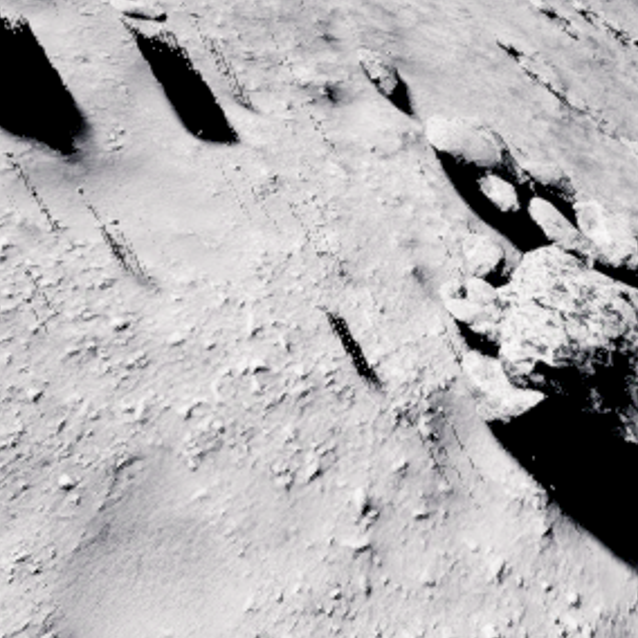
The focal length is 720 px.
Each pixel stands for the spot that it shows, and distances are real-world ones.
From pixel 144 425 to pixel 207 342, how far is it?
66 cm

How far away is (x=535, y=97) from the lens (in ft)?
44.8

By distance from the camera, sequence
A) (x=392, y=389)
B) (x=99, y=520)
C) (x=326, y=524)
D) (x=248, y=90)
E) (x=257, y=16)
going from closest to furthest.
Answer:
(x=99, y=520), (x=326, y=524), (x=392, y=389), (x=248, y=90), (x=257, y=16)

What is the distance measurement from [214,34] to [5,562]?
544 centimetres

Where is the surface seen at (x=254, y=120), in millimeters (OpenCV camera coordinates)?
(-624, -1957, 6847)

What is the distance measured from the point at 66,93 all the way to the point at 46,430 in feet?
9.34

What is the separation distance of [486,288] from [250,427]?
2.33m

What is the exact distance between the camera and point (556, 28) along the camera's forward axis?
2312 cm

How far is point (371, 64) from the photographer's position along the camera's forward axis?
8.35 metres

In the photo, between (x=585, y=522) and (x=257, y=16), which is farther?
(x=257, y=16)

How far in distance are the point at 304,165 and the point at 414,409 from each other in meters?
2.63

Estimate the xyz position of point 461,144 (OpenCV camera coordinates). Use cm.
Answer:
(154, -189, 745)

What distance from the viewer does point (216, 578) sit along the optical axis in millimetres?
4279

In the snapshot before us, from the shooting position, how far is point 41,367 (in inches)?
172

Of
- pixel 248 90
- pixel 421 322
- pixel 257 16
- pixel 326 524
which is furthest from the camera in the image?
pixel 257 16

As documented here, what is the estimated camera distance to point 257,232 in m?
5.74

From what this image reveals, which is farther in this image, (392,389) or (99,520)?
(392,389)

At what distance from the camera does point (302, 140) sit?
692 centimetres

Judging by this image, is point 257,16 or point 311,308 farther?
point 257,16

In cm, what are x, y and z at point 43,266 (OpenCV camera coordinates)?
(-173, -37, 475)

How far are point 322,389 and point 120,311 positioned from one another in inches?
55.6

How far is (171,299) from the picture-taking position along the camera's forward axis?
195 inches

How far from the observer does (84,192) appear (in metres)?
5.29
